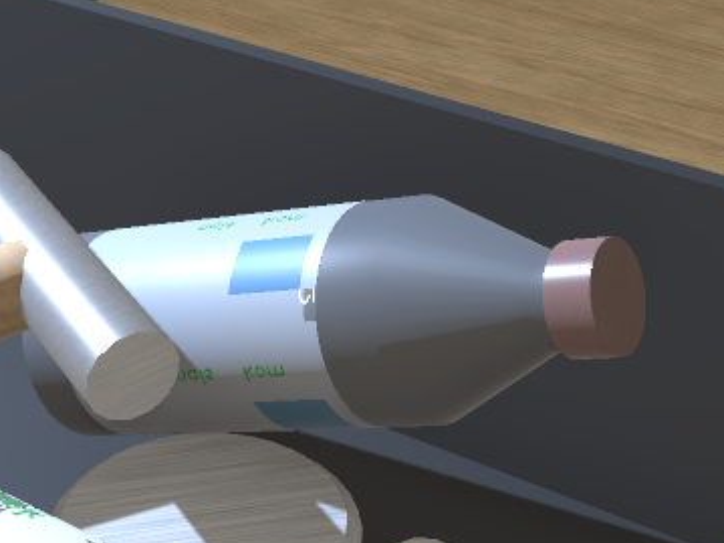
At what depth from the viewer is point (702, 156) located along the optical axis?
2.536 meters

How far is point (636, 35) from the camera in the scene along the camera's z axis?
2848 millimetres

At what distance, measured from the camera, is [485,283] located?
0.493 metres

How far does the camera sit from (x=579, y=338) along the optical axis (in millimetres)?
484

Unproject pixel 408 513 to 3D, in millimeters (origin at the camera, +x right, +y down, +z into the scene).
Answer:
(14, 72, 586)

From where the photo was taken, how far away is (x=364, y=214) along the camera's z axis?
51.4 centimetres

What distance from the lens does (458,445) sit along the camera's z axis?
60.8cm

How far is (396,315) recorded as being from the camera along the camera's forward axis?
19.47 inches

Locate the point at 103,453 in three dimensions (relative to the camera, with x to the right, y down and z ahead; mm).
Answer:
(-80, 56, 609)

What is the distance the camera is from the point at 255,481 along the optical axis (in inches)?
21.31

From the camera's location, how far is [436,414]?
0.510m

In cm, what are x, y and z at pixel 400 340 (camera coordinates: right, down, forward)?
(1.0, 1.7, 49.5)
